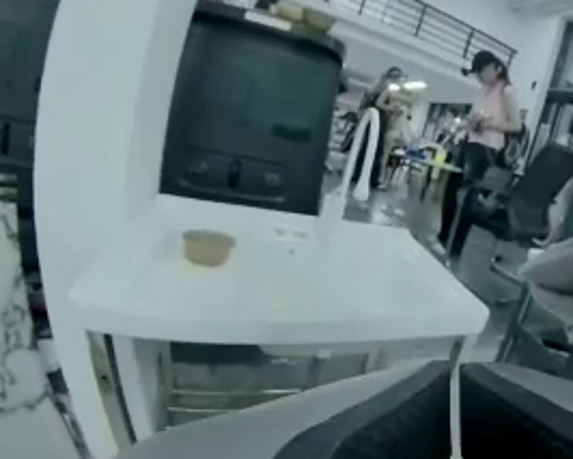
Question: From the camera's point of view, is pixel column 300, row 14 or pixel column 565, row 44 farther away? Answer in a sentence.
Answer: Between pixel column 565, row 44 and pixel column 300, row 14, the one lying at greater depth is pixel column 565, row 44.

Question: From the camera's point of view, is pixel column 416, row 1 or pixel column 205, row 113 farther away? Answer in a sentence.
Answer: Between pixel column 205, row 113 and pixel column 416, row 1, the one lying at greater depth is pixel column 416, row 1.

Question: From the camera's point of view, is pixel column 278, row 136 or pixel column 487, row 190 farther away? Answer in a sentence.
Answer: Between pixel column 487, row 190 and pixel column 278, row 136, the one lying at greater depth is pixel column 487, row 190.

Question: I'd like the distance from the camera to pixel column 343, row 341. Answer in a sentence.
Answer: Looking through the camera, pixel column 343, row 341 is about 53.0 cm away.

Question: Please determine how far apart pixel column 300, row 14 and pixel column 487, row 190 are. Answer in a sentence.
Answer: The vector from pixel column 300, row 14 to pixel column 487, row 190 has a length of 155.7 cm.

